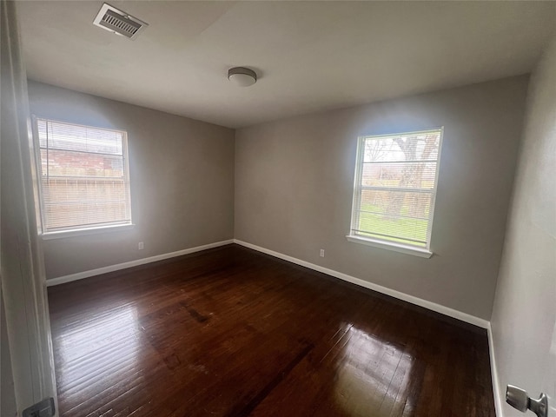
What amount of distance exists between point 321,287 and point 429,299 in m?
1.26

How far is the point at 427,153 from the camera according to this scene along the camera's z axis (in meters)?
2.62

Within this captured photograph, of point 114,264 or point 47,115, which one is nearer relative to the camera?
point 47,115

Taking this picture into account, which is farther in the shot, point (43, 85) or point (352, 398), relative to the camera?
point (43, 85)

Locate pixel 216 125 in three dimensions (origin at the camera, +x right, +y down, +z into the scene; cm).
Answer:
(-120, -163, 447)

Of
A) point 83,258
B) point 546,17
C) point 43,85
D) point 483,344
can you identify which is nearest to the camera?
point 546,17

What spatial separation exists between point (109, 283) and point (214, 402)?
2.38 meters

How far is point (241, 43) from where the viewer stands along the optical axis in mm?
1797

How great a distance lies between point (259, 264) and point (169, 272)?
4.57 feet

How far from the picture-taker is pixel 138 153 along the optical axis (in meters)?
3.53

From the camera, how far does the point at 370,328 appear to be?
2.29 m

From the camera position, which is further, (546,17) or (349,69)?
(349,69)

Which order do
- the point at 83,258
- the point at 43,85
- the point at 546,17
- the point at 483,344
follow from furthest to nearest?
the point at 83,258
the point at 43,85
the point at 483,344
the point at 546,17

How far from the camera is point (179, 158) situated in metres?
4.00

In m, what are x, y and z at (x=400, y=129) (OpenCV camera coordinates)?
(1.48, -0.95, 2.77)

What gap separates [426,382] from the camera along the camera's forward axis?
1.70m

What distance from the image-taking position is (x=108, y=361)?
1775 millimetres

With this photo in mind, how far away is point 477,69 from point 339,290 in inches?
107

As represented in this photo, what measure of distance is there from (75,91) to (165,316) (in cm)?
300

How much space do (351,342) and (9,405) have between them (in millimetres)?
2169

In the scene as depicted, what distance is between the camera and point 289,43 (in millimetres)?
1774

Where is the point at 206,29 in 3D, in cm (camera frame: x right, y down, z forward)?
(-52, -129, 164)

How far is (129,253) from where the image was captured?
11.7 feet
